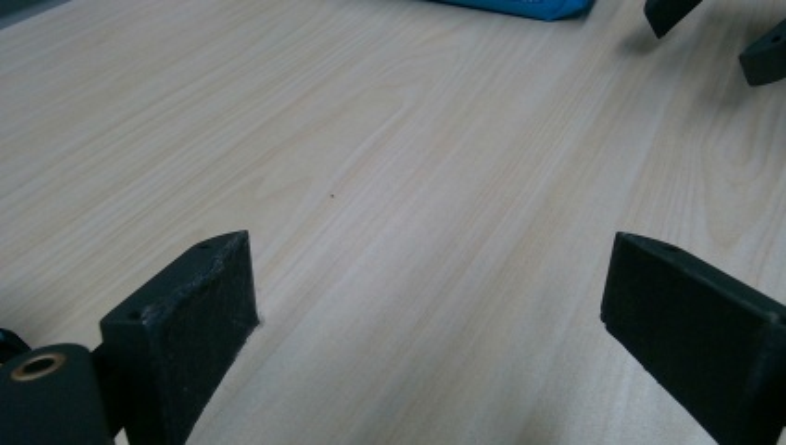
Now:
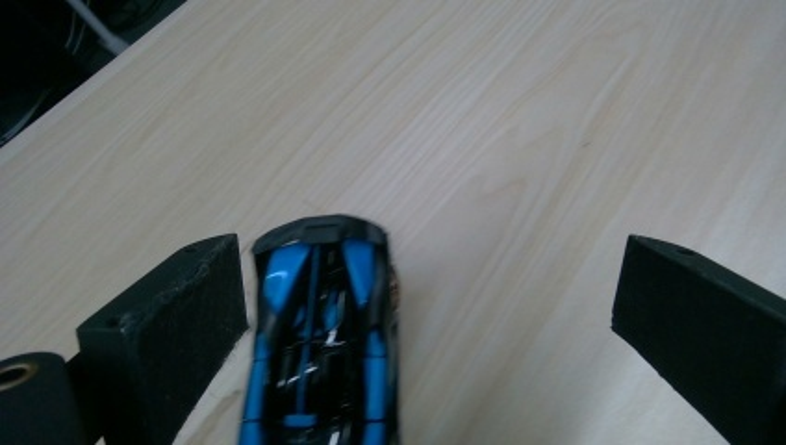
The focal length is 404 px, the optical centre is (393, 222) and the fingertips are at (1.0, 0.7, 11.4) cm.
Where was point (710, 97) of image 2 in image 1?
[475, 147]
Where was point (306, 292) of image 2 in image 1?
out of view
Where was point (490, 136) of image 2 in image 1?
[231, 185]
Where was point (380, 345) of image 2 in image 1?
out of view
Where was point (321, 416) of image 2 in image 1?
out of view
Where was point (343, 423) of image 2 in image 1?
out of view
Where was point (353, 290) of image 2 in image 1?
out of view
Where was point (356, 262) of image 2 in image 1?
out of view
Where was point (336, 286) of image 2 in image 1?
out of view
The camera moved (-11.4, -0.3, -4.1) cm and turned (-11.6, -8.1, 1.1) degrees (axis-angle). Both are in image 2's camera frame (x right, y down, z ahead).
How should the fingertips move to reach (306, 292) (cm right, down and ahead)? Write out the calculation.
Same point in image 1: out of view, so can't triangulate
Depth ≈ 17.1 cm
Right of the camera = (x - centre x) * depth / focal length = (306 - 393) * 17.1 / 404 = -3.7 cm
Down from the camera = (y - centre y) * depth / focal length = (292 - 222) * 17.1 / 404 = 3.0 cm
From the fingertips = (right, down, depth) - fingertips = (-3.7, 3.0, 17.1) - (1.0, 0.7, 11.4) = (-4.7, 2.3, 5.7) cm
Would the fingertips close on that exact spot? no
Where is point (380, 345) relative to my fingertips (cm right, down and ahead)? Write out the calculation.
Same point in image 1: out of view, so can't triangulate
Depth ≈ 16.4 cm
Right of the camera = (x - centre x) * depth / focal length = (380 - 393) * 16.4 / 404 = -0.5 cm
Down from the camera = (y - centre y) * depth / focal length = (345 - 222) * 16.4 / 404 = 5.0 cm
From the fingertips = (right, down, depth) - fingertips = (-0.5, 5.0, 16.4) - (1.0, 0.7, 11.4) = (-1.5, 4.3, 5.0) cm
Would the fingertips close on that exact spot? no
